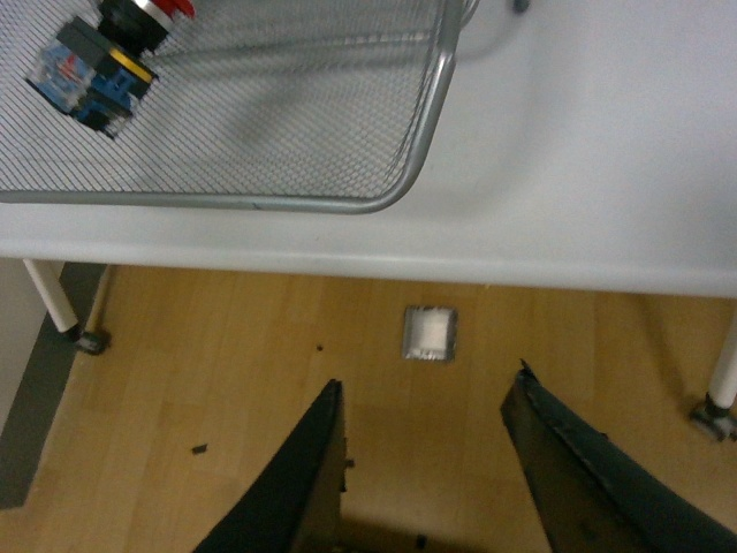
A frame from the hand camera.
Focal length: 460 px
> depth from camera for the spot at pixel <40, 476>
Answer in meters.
1.192 m.
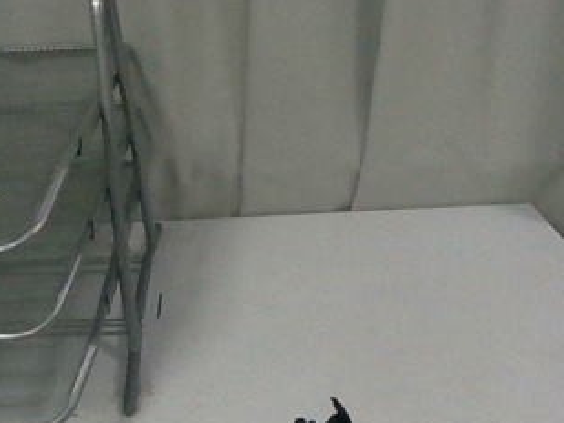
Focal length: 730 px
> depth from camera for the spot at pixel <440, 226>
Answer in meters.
0.736 m.
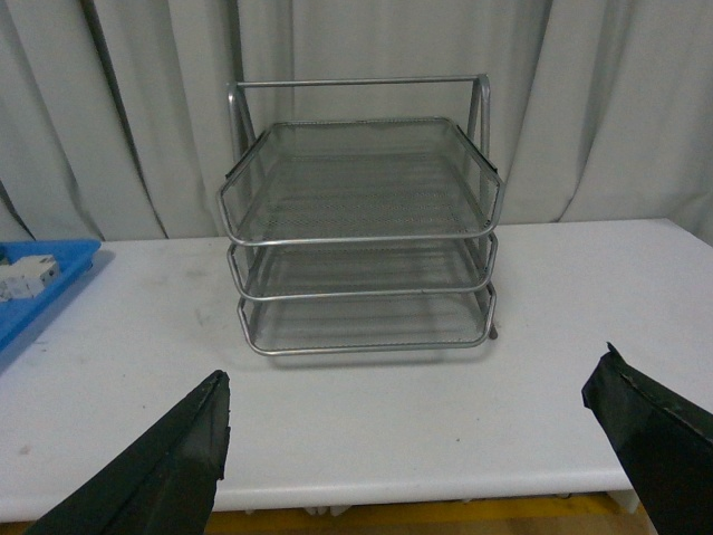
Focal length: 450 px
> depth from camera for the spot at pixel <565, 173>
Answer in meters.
0.705 m.
